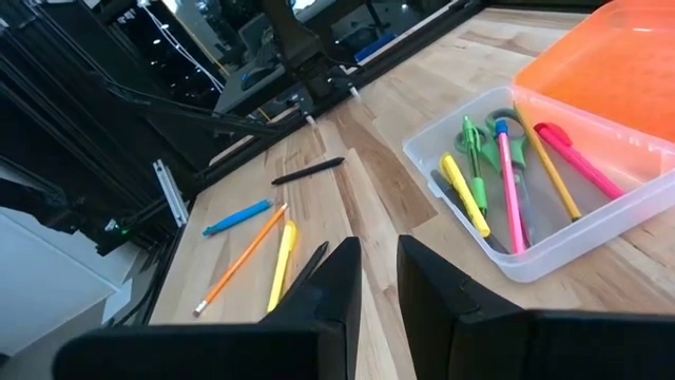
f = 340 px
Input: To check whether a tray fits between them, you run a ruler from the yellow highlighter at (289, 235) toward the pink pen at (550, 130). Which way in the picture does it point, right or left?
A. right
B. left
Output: A
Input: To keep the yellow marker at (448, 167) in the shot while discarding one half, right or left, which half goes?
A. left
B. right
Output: A
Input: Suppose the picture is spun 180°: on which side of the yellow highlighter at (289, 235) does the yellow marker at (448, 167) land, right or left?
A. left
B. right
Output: A
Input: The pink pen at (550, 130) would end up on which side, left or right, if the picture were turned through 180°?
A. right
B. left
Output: B
